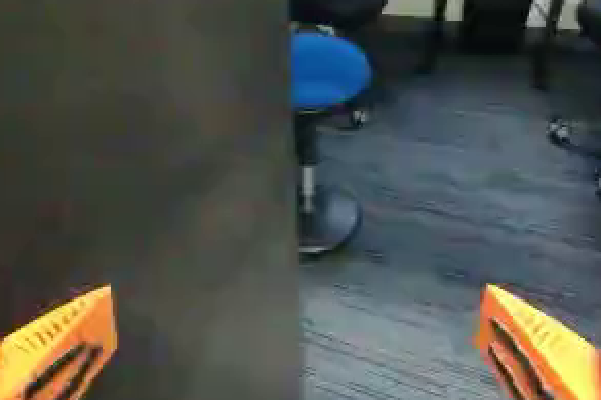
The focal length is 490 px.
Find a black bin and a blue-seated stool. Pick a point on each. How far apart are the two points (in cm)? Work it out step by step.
Black bin: at (499, 9), depth ≈ 248.0 cm
Blue-seated stool: at (325, 72), depth ≈ 118.5 cm
Difference across the image ≈ 118.4 cm
Depth difference = 248.0 − 118.5 = 129.5 cm
Distance = √(difference across the image² + depth difference²) = √(118.4² + 129.5²) = 175.5 cm
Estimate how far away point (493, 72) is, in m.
2.420
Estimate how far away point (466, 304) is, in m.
1.279
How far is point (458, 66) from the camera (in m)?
2.502
